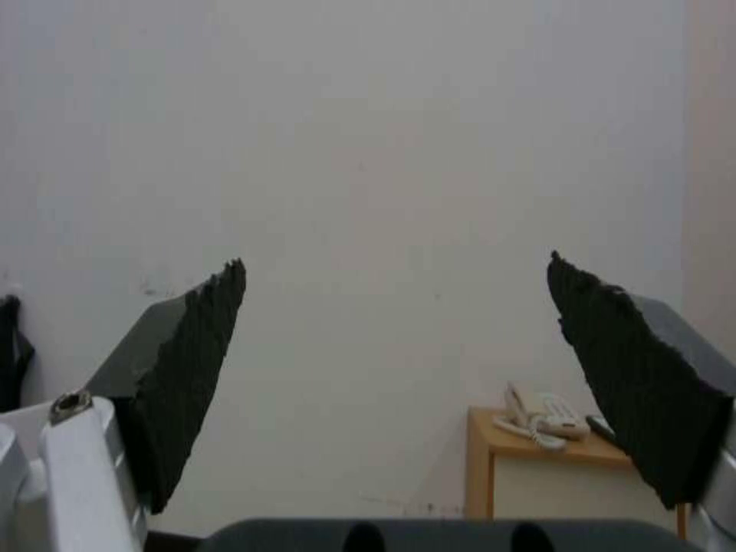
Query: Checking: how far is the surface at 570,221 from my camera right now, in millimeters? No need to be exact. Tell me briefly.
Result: Approximately 1021 millimeters.
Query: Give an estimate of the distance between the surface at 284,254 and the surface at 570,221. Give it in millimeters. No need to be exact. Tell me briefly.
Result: About 814 millimeters.
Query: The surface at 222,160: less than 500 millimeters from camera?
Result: nope
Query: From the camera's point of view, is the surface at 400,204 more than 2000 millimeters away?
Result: nope
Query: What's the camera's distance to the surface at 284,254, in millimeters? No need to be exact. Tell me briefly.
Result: Depth: 1121 millimeters.
